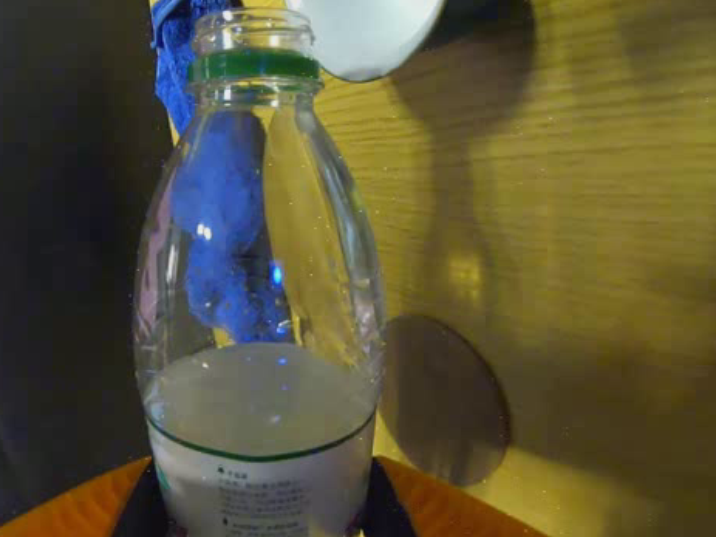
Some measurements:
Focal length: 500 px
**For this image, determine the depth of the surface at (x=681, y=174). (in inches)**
~4.3 inches.

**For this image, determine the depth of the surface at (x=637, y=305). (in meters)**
~0.129 meters.

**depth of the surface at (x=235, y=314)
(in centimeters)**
~8.9 centimeters.

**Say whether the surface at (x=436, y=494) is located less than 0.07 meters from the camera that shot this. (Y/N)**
N.

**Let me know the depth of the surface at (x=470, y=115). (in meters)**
~0.164 meters.

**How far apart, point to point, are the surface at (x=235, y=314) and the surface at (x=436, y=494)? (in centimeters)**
~7.7 centimeters.

